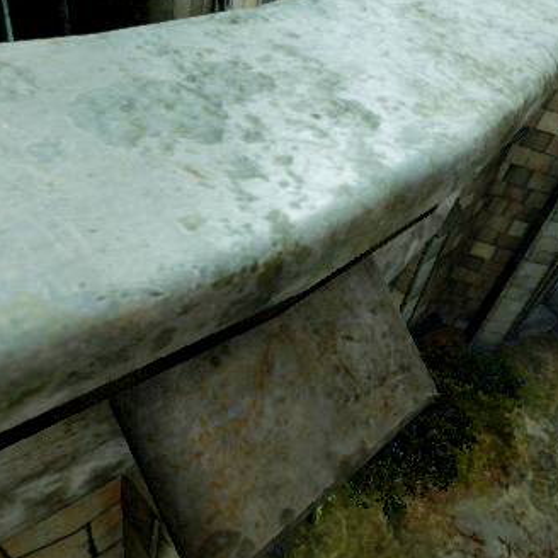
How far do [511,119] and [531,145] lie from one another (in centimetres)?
1183

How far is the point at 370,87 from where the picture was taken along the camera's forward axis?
1475 mm

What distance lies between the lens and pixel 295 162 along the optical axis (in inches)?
45.8

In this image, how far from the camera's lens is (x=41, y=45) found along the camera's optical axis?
4.23ft

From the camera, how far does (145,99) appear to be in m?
1.22

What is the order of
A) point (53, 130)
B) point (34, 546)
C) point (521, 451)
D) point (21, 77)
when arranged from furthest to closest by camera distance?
point (521, 451) → point (34, 546) → point (21, 77) → point (53, 130)

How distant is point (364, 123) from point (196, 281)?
0.68m

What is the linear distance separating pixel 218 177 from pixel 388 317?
75cm

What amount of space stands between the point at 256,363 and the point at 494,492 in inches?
503

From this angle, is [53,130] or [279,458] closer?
[53,130]

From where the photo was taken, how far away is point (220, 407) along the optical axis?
125 cm

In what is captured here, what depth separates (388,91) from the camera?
58.4 inches

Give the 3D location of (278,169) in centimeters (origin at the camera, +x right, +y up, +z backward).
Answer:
(0, 22, -114)

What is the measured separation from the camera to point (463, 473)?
12257mm

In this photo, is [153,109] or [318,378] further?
[318,378]

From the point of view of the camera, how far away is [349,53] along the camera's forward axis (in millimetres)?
1596

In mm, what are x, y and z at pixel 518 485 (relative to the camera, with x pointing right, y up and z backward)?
(5685, -4914, -12280)

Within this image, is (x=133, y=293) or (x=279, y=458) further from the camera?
(x=279, y=458)

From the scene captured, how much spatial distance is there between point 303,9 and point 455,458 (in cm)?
1261

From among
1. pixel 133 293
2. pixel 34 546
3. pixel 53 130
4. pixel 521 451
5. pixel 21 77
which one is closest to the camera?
pixel 133 293

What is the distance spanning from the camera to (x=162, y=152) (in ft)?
3.61

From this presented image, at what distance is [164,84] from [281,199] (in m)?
0.44

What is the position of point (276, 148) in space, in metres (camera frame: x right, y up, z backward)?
(0.00, 0.27, -1.19)
